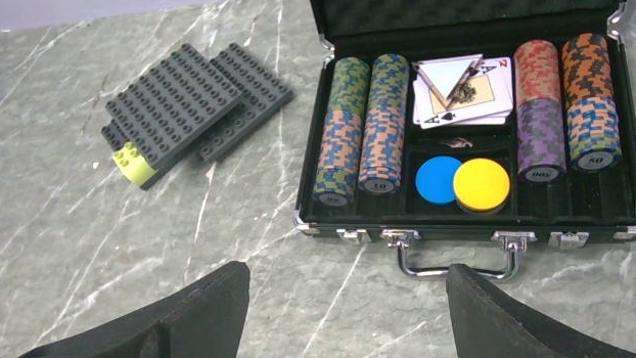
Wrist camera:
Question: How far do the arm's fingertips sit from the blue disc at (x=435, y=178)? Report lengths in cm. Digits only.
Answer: 29.1

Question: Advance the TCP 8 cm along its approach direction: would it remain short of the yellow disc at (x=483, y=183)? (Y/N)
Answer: Y.

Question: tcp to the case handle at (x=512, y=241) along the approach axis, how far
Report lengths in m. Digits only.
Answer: 0.136

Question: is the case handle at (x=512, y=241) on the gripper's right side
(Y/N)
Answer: Y.

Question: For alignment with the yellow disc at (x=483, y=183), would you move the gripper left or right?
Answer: right

